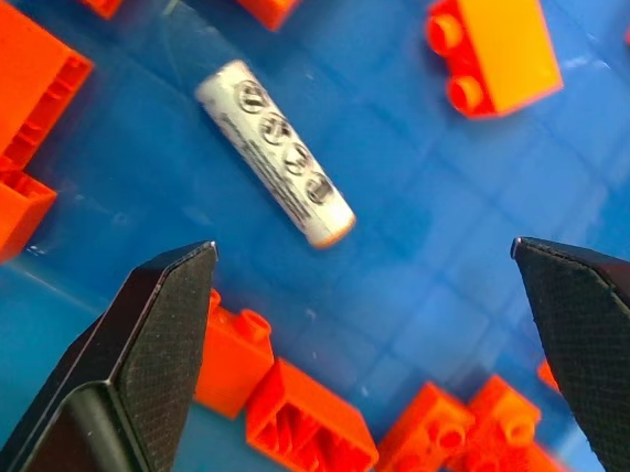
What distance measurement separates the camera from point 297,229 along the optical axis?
13.0 cm

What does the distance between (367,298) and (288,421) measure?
0.044 metres

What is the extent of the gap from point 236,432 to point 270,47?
0.354ft

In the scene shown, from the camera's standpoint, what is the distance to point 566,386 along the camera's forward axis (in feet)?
0.263

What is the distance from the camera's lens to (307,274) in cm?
13.4

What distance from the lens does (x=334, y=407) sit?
0.132 meters

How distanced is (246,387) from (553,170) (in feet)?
0.397

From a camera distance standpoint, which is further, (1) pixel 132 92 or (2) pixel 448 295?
(2) pixel 448 295

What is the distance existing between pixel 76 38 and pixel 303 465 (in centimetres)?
12.7

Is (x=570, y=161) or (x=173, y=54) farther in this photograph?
(x=570, y=161)

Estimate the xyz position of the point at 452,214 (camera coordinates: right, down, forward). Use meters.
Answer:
(0.045, -0.007, 0.142)

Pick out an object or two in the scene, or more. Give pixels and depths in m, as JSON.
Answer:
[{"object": "lone battery", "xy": [275, 153], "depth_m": 0.114}]

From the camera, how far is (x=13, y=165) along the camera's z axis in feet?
0.309

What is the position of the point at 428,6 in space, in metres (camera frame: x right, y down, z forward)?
(0.033, -0.067, 0.124)

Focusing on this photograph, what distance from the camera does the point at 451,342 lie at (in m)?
0.151

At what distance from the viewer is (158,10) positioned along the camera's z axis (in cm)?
10.7

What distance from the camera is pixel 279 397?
0.116 m

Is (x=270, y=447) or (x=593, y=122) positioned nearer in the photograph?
(x=270, y=447)
